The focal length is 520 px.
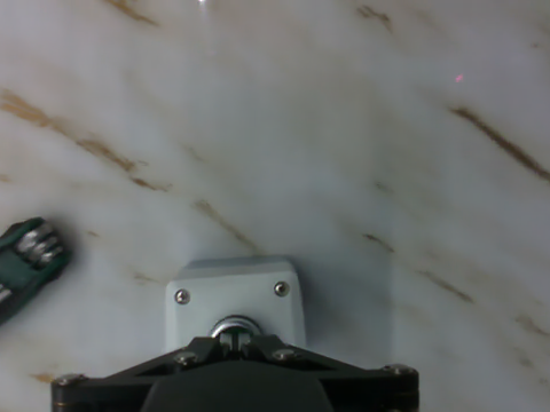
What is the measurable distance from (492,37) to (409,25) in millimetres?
51

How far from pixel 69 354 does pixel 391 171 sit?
23.8cm

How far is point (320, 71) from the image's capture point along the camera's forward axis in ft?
1.076

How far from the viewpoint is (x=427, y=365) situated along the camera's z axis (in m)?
0.335

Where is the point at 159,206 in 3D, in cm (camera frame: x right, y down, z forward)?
(-7.4, 0.0, 33.0)

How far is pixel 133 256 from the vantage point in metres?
0.331

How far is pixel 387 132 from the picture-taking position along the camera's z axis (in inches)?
12.99

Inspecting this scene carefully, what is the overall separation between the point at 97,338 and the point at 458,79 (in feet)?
0.924

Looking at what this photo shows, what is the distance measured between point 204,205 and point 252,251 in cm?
4.3

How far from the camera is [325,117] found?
329 mm

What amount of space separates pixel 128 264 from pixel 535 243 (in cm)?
25.7

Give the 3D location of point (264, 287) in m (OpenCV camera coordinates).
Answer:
(-0.005, 0.040, 0.255)

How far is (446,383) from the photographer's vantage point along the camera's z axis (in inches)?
13.20

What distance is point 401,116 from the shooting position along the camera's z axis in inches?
12.98

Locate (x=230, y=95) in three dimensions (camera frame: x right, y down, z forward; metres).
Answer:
(-0.028, -0.071, 0.328)

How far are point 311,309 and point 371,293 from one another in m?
0.040

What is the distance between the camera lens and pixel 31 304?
33.0 centimetres

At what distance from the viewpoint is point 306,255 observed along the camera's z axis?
33.2cm
